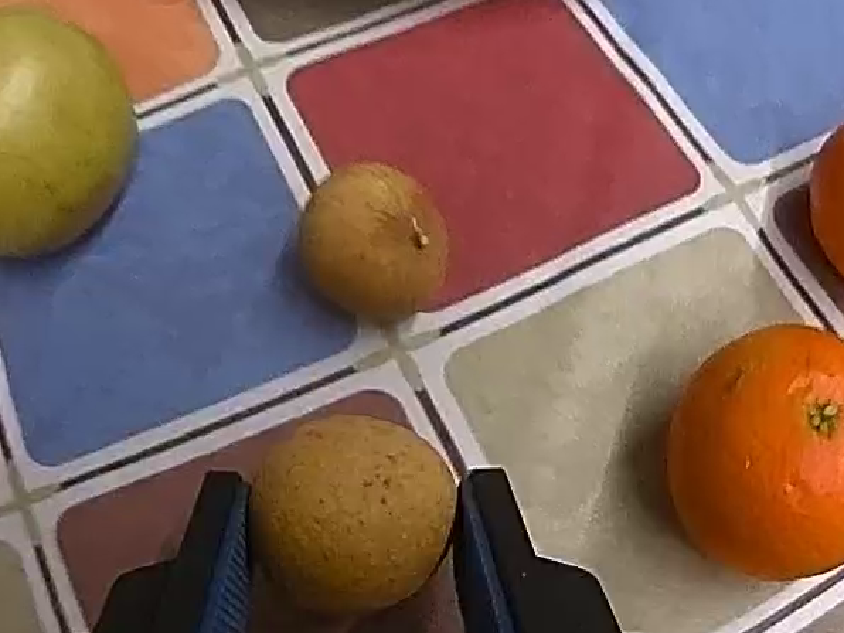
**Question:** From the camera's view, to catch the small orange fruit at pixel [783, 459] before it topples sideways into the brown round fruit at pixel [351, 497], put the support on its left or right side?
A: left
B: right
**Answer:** A

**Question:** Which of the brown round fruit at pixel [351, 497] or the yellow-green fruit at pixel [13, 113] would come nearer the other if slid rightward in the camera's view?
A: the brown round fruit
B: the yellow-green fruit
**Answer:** B

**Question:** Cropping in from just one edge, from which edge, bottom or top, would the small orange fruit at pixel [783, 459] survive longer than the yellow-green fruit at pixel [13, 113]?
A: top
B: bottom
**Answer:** A

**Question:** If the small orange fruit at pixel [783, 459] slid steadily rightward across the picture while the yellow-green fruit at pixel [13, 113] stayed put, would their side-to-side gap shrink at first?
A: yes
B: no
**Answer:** B

